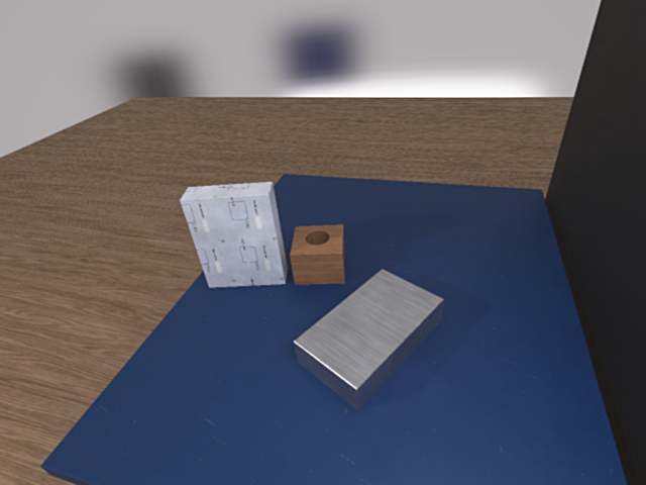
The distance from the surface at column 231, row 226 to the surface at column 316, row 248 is 6.8 inches.
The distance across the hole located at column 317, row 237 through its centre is 2.0 inches.
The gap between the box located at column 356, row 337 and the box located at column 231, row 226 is 6.6 inches.
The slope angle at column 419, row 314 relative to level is 1 deg.
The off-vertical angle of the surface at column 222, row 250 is 0 deg.
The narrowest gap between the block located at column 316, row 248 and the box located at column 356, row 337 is 2.8 inches.
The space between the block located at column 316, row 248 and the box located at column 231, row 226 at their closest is 0.8 inches.
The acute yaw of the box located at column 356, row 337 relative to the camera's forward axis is 48 deg.
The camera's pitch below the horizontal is 35 deg.
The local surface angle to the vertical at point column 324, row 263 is 0 deg.
